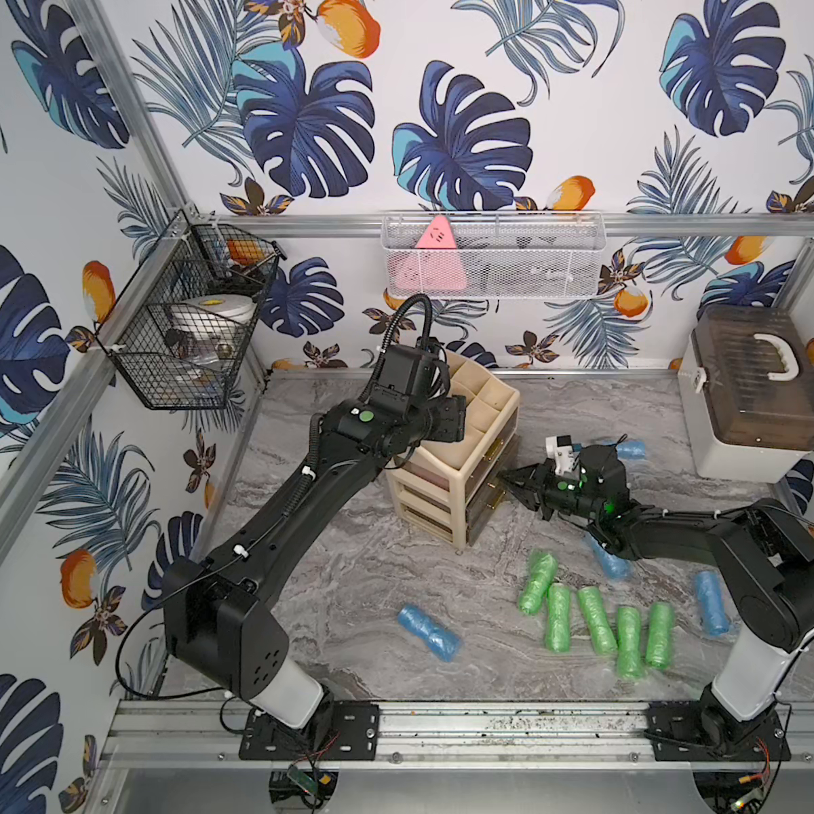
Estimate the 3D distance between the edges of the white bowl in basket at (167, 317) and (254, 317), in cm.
12.9
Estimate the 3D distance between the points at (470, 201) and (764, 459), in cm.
74.3
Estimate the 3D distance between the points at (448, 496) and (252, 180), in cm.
66.3
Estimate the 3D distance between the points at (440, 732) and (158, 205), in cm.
100.1
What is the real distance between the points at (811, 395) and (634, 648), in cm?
58.6
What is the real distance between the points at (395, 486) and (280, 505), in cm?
42.2
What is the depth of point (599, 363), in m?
1.284
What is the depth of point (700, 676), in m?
0.815
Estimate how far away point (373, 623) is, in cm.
86.9
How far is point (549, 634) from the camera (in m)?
0.837
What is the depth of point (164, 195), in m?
0.890
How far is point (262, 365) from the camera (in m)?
1.272
